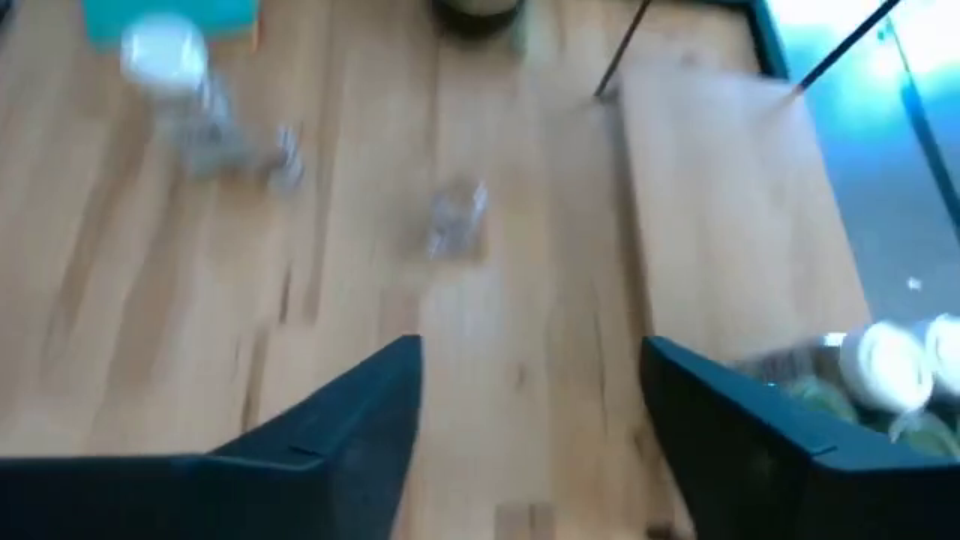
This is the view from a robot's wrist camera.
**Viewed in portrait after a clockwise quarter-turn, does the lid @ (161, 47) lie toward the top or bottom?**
top

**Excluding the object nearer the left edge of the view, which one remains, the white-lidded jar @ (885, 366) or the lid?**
the white-lidded jar

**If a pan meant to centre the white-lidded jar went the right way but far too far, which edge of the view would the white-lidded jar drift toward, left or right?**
left

